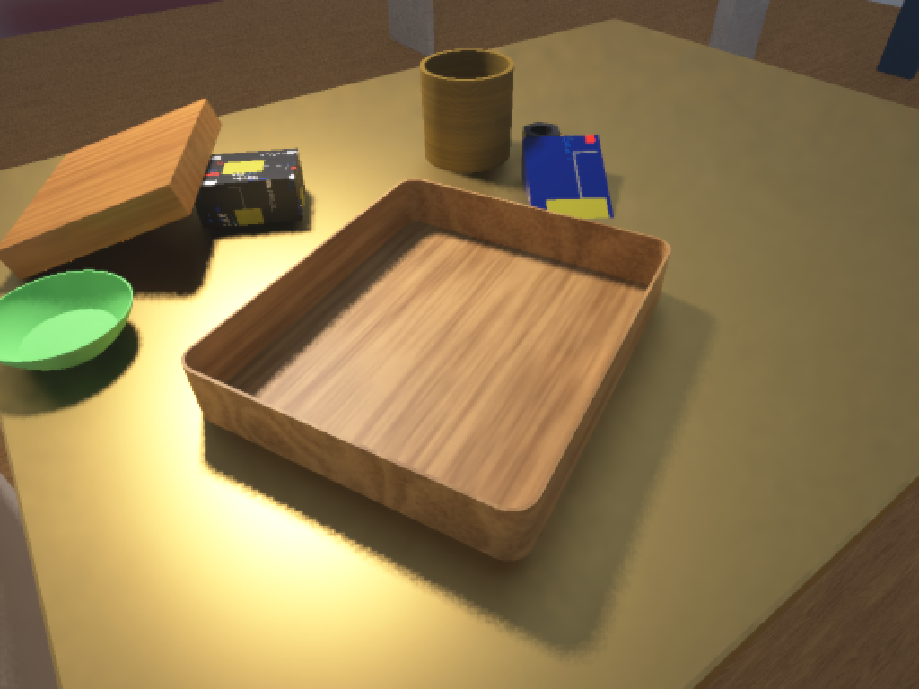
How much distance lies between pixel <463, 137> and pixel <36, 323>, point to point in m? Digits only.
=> 0.345
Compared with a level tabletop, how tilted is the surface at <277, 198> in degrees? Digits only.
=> 90
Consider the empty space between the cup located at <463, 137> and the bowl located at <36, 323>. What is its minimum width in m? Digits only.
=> 0.278
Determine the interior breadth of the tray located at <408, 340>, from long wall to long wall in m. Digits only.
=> 0.197
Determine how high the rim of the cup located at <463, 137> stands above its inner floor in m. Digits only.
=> 0.078
